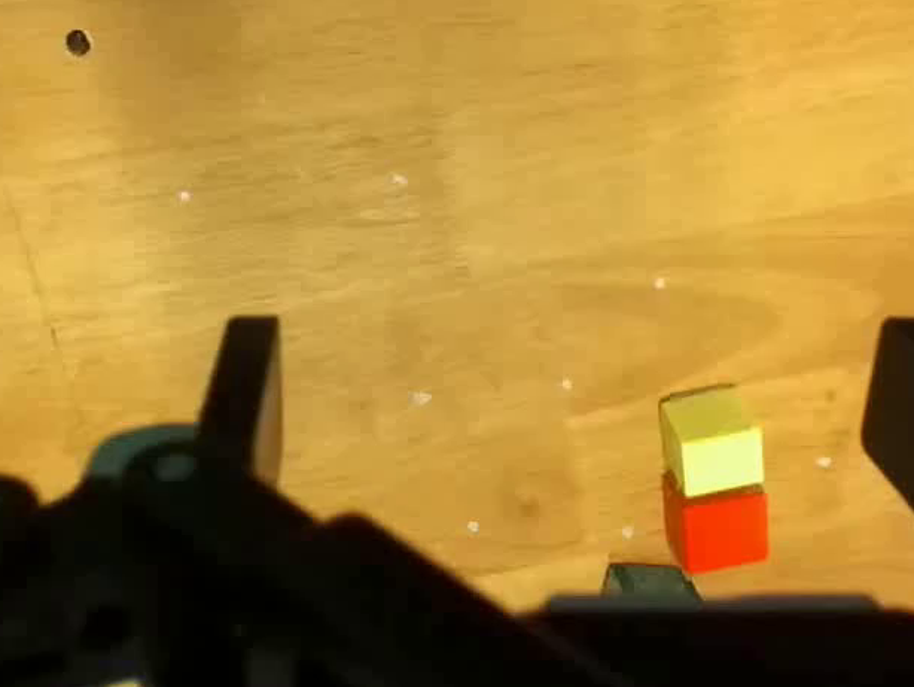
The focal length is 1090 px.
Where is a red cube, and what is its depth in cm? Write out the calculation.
Location: (716, 532)
Opposite edges: (664, 523), (767, 523)
Size in the image = 767 - 664 = 103 px
Real size ~ 4.4 cm
Depth = focal length * real size / size in the image = 1090 * 4.4 / 103 = 46.6 cm
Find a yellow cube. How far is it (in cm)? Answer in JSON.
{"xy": [713, 444], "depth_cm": 46.8}
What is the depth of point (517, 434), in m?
0.483
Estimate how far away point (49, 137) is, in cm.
41.2
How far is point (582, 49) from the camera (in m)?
0.420
